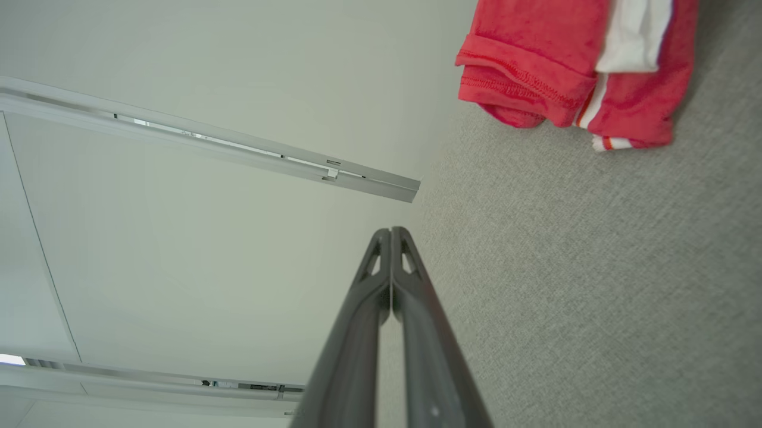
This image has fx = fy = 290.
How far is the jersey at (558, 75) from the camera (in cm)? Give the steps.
Actual size ≈ 14.3 cm
Opposite edges: (462, 75), (690, 75)
Size in the image = 690 - 462 = 228 px
Depth = focal length × actual size / size in the image = 290 × 14.3 / 228 = 18.2 cm
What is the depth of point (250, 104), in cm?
68.5
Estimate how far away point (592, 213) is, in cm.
16.0
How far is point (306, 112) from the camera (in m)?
0.703
